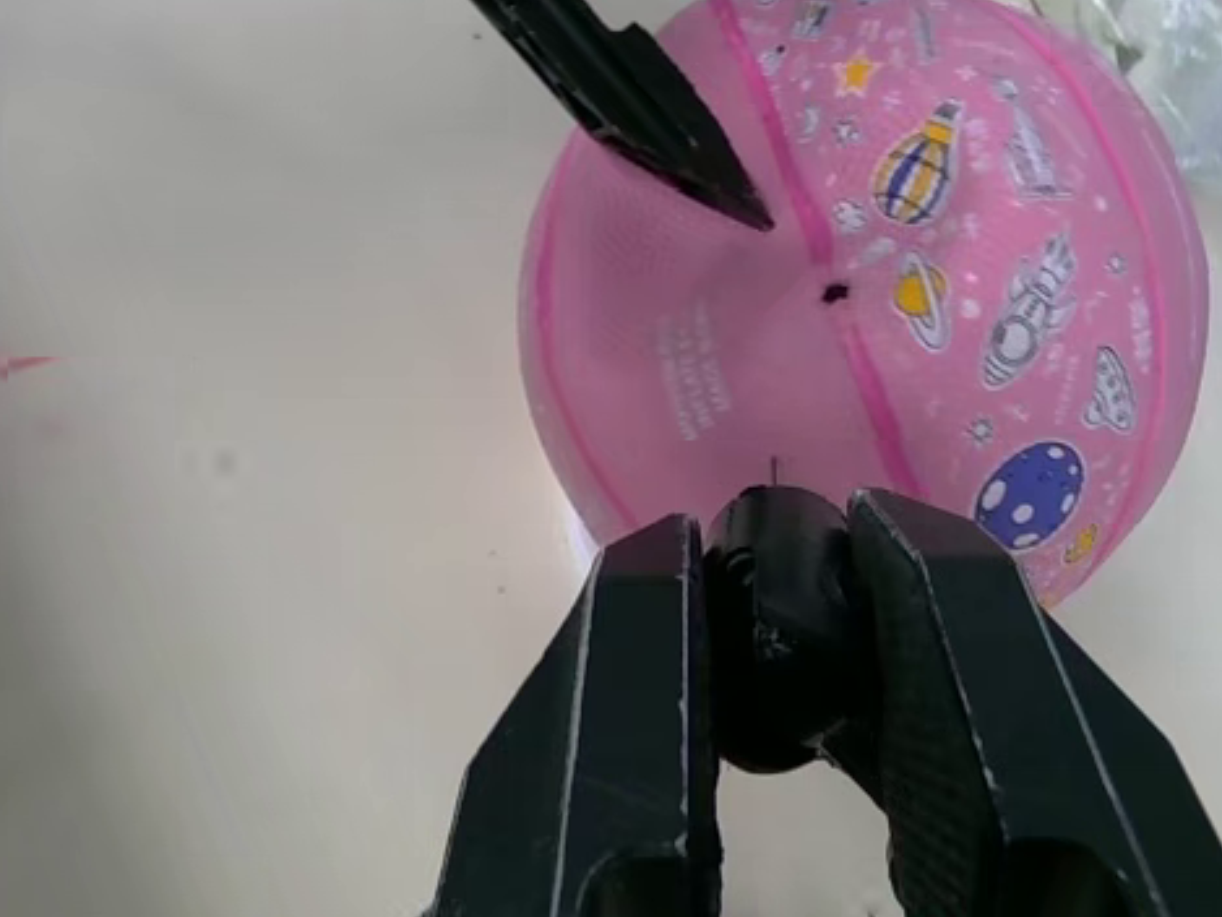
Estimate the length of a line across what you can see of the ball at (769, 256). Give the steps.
Actual size ≈ 14.9 cm
Endpoints: (532, 225), (1203, 315)
Apparent size = sqrt((1203 - 532)^2 + (315 - 225)^2) = 677 px
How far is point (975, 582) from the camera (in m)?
0.07
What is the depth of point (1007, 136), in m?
0.20
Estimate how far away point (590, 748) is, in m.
0.07
